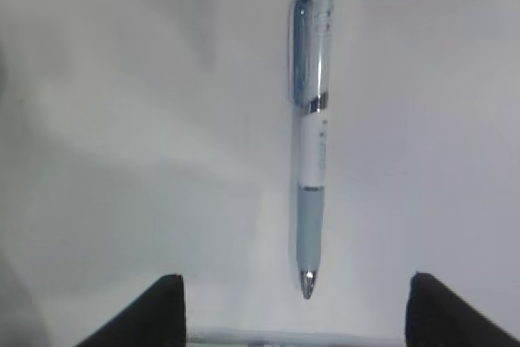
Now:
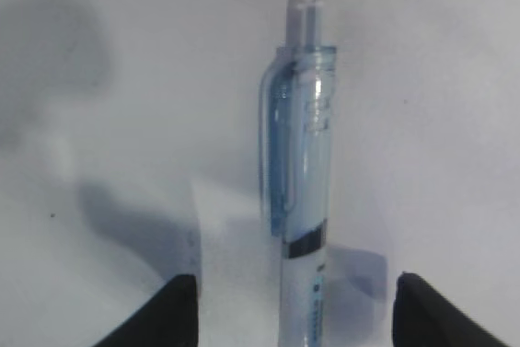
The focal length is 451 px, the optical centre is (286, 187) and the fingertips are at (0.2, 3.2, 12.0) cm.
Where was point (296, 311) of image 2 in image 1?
[308, 148]
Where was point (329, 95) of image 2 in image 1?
[329, 9]
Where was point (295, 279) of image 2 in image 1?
[308, 128]
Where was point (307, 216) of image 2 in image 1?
[316, 88]
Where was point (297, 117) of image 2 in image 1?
[310, 21]
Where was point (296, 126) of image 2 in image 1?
[310, 27]
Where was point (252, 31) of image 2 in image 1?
out of view
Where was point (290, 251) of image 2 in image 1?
[305, 111]
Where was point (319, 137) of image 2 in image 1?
[323, 36]
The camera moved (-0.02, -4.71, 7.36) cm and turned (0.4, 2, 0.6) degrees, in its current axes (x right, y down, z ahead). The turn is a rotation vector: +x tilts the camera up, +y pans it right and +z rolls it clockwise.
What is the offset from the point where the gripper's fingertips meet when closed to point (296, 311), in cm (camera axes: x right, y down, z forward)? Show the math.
In image 1: (308, 148)
Lens distortion: small
With the camera's turn undone = (308, 148) rotated by (-0.4, -2, -0.6) degrees = (292, 151)
Disparity in y = 151 - 311 = -160 px
Pixels from centre = 151 - 187 = -36 px
Depth = (focal length * move down - pixels from centre * move ahead) / disparity = (451 * (-4.71) - (-36) * 7.36) / (-160) = (-2124.21 - (-264.96)) / (-160) = -1859.25 / (-160) = 11.6 cm
Right of the camera = (x - centre x) * depth / focal length = (296 - 286) * 11.6 / 451 = 0.3 cm
Down from the camera = (y - centre y) * depth / focal length = (311 - 187) * 11.6 / 451 = 3.2 cm
From the fingertips = (right, down, depth) - fingertips = (0.3, 3.2, 11.6) - (0.2, 3.2, 12.0) = (0.1, 0.0, -0.4) cm
Between the fingers? yes
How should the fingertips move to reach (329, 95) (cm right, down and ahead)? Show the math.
In image 1: (329, 9)
Lens distortion: small
With the camera's turn undone = (329, 9) rotated by (-0.4, -2, -0.6) degrees = (311, 13)
Disparity in y = 13 - 95 = -82 px
Pixels from centre = 13 - 187 = -174 px
Depth = (focal length * move down - pixels from centre * move ahead) / disparity = (451 * (-4.71) - (-174) * 7.36) / (-82) = (-2124.21 - (-1280.64)) / (-82) = -843.57 / (-82) = 10.3 cm
Right of the camera = (x - centre x) * depth / focal length = (329 - 286) * 10.3 / 451 = 1.0 cm
Down from the camera = (y - centre y) * depth / focal length = (95 - 187) * 10.3 / 451 = -2.1 cm
From the fingertips = (right, down, depth) - fingertips = (1.0, -2.1, 10.3) - (0.2, 3.2, 12.0) = (0.8, -5.3, -1.7) cm
Between the fingers? no
